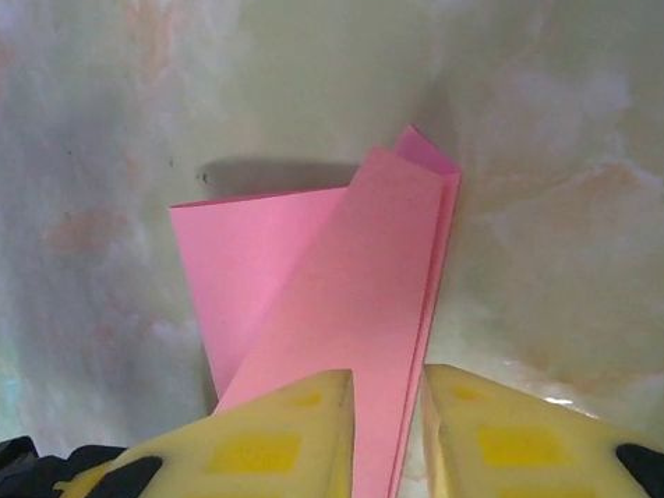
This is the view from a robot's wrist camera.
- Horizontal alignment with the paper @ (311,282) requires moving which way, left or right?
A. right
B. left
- B
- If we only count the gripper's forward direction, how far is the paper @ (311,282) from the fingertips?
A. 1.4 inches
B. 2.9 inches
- A
